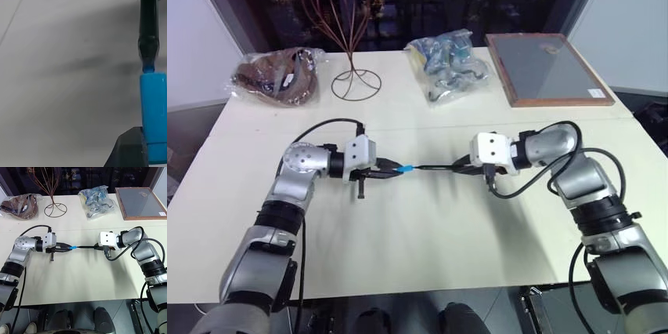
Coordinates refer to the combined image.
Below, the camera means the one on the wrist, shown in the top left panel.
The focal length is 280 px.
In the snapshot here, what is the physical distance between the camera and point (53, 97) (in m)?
0.23

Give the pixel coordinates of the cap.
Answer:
[154,113]

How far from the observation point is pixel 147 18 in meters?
0.13

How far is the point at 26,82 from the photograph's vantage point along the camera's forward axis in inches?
10.37

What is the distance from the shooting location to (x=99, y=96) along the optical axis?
215 mm

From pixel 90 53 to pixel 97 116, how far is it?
0.07 meters

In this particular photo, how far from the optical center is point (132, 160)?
7.3cm

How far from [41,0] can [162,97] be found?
301 mm

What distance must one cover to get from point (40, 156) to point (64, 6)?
0.19 meters

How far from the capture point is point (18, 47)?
1.026 feet

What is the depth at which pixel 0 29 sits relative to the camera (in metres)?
0.35

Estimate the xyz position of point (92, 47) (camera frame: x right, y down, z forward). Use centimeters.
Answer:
(0.9, -3.2, 26.0)

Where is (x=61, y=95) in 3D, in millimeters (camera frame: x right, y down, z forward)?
(-17, 10, 233)

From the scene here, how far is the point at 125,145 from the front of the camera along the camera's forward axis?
81mm
